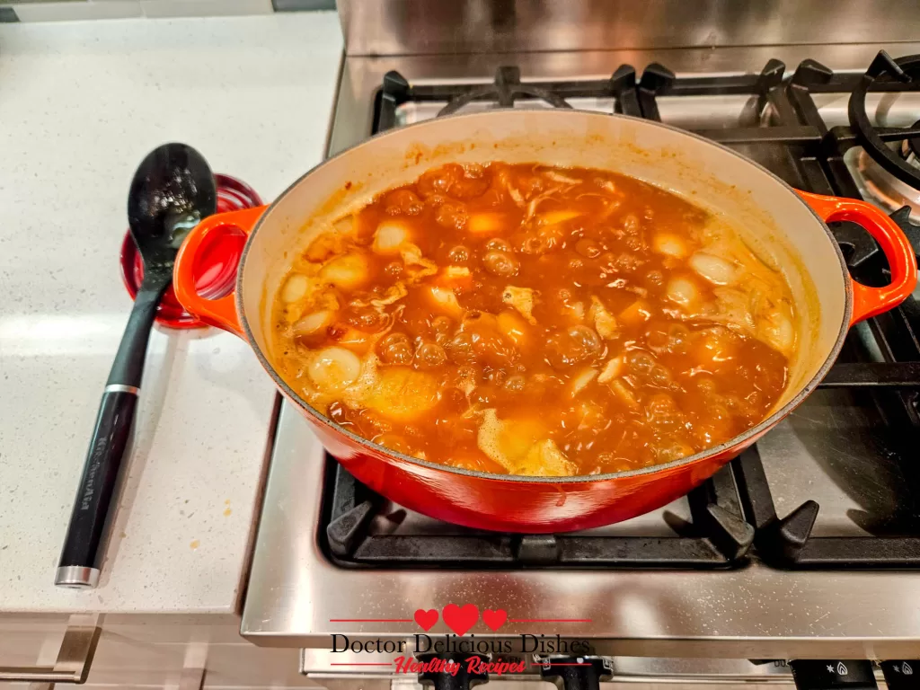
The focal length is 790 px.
1. distance the black ladle seen at <157, 246> and the pot rim seen at <547, 481>
(A) 14.0 inches
(B) 3.0 inches
(C) 6.5 inches
A
2. Where along the depth axis is the black ladle, counting from the camera?
(A) 13.6 inches
(B) 22.4 inches
B
3. how far away is the pot rim from the camera in this shot
(A) 8.8 inches
(B) 14.5 inches
B
